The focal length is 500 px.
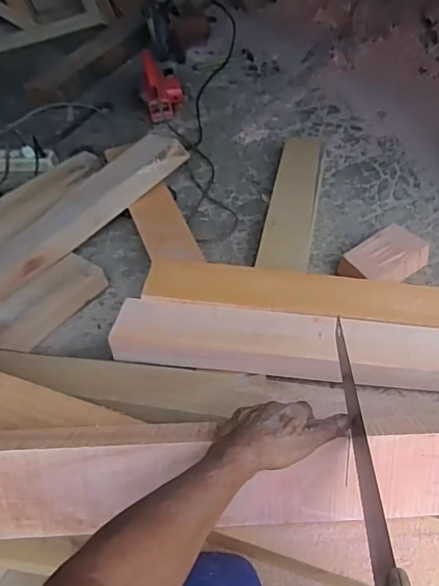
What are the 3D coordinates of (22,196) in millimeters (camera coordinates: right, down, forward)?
(-526, -224, 1675)

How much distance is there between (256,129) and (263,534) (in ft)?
4.902

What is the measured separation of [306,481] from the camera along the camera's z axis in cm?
55.7

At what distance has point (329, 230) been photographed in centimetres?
140.4

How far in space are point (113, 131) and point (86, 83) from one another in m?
0.386

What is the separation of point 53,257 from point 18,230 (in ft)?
0.536

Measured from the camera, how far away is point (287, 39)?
7.576 feet

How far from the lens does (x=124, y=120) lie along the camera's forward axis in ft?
6.682

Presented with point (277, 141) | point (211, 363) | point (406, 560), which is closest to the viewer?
point (406, 560)

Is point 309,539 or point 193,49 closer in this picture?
point 309,539

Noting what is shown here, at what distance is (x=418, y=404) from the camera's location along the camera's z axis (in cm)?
79.0

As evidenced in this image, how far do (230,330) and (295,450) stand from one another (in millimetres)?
523

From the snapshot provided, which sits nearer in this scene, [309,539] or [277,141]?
[309,539]

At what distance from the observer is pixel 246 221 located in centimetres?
151.1

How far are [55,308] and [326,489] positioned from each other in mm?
937

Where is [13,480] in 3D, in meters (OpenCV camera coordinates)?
(-0.228, 0.219, 0.582)

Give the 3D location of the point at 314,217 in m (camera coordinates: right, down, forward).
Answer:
(0.274, -0.182, 1.436)

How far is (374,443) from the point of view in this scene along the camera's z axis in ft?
1.794

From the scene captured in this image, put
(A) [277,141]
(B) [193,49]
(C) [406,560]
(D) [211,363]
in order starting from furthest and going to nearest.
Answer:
1. (B) [193,49]
2. (A) [277,141]
3. (D) [211,363]
4. (C) [406,560]

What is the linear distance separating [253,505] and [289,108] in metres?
1.604

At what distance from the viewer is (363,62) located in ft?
6.585

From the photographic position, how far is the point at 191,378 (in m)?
0.916

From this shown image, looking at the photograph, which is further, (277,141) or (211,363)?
(277,141)
